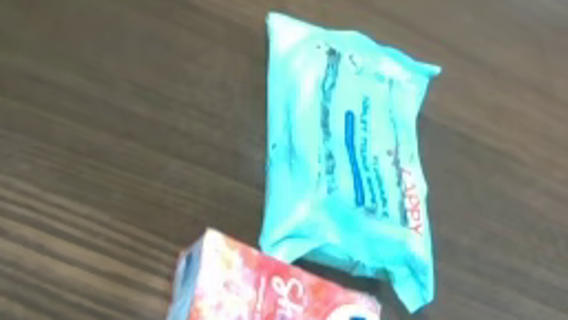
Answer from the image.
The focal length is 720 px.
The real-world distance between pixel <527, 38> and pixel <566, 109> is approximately 5 centimeters.
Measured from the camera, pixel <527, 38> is 46 centimeters away.
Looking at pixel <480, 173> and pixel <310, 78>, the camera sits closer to pixel <310, 78>.
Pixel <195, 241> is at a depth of 27 centimeters.
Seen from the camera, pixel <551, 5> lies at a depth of 49 centimeters.
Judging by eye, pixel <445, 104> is 39 centimeters from the camera.
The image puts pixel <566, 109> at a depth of 44 centimeters.
